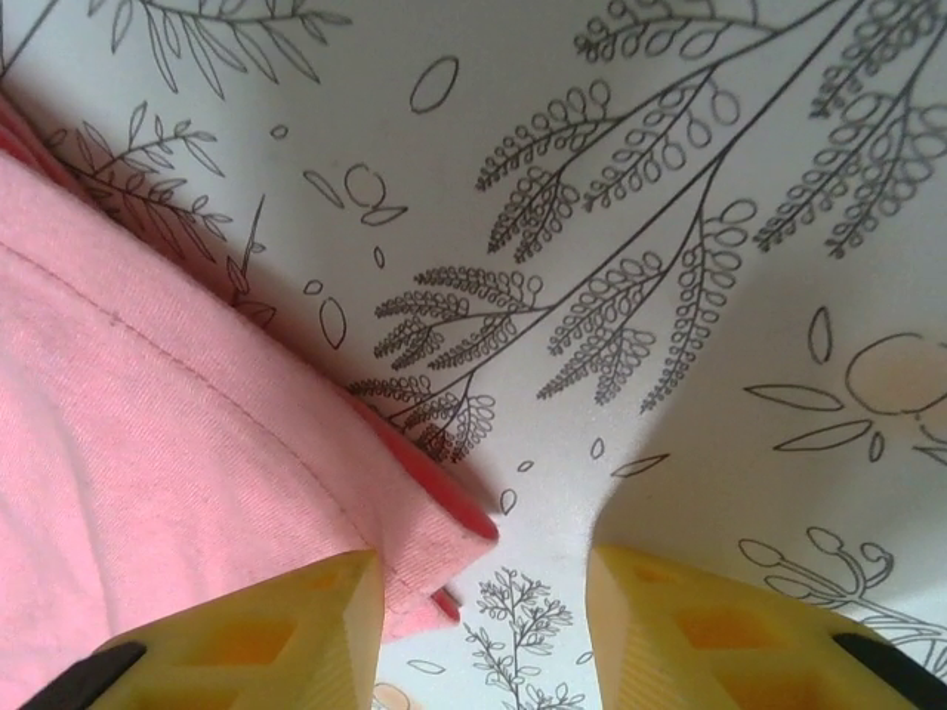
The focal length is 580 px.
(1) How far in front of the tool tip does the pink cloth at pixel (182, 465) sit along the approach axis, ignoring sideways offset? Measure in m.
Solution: About 0.024 meters.
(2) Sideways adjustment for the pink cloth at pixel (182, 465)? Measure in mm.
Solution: Left by 59 millimeters.
